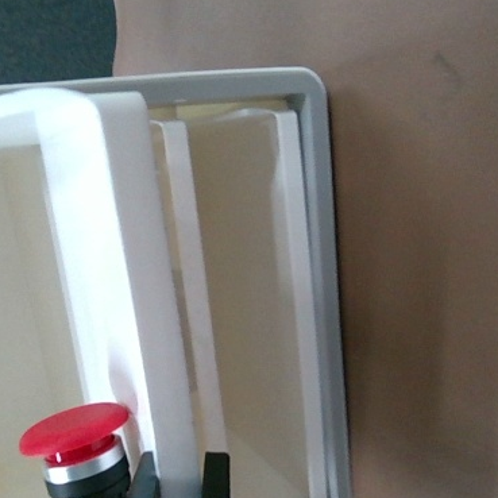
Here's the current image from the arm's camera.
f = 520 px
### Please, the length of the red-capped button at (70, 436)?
about 3.3 cm

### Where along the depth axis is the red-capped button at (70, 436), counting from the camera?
about 16.2 cm

